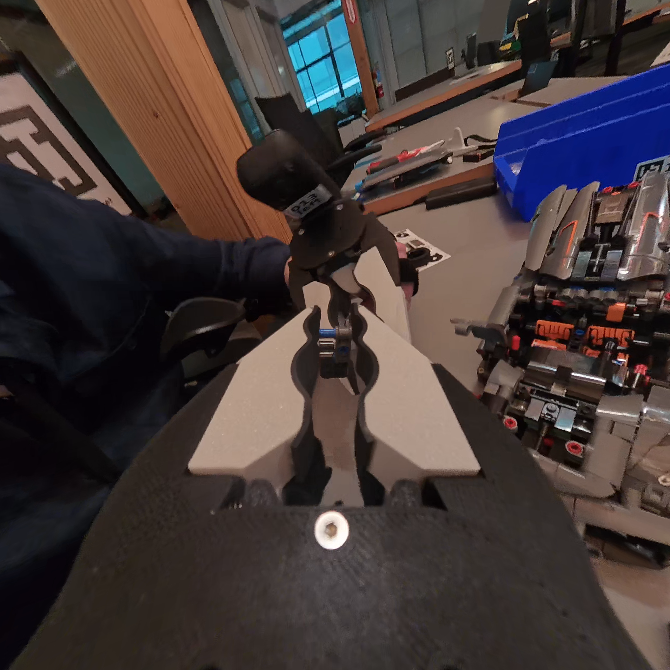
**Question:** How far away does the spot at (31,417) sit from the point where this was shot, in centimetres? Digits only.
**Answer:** 24.6

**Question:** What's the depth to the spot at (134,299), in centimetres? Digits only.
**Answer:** 35.0

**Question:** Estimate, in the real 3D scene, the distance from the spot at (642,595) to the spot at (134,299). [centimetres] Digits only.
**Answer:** 48.1

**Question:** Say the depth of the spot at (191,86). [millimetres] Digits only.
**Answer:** 522

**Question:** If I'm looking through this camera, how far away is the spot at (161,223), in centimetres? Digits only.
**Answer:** 278.8

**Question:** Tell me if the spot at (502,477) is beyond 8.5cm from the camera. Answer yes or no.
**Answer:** No.

